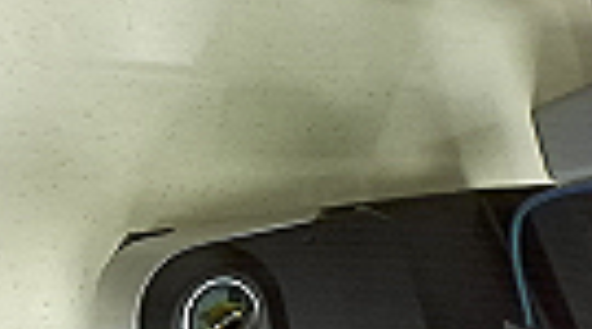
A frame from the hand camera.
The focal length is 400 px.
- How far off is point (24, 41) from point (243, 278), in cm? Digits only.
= 49
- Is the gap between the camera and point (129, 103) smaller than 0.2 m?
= no
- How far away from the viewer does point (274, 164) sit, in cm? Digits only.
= 65
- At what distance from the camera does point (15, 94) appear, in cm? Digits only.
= 53
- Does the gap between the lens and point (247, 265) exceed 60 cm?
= no
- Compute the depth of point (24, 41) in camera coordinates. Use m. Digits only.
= 0.55
